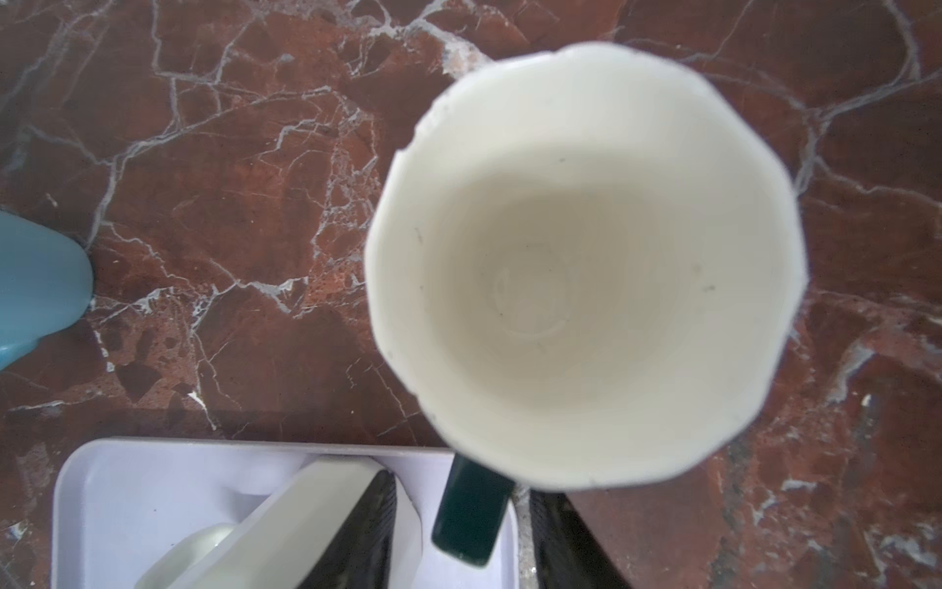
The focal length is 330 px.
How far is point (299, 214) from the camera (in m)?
0.20
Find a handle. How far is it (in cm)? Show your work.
Location: (471, 514)
Endpoints: (441, 501), (502, 522)
Size in the image = √((502 - 441)² + (522 - 501)²) = 65 px
Real size ≈ 1.6 cm
Distance from the camera = focal length · real size / size in the image = 330 · 1.6 / 65 = 8.1 cm
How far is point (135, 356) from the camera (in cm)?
20.8
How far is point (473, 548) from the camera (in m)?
0.08
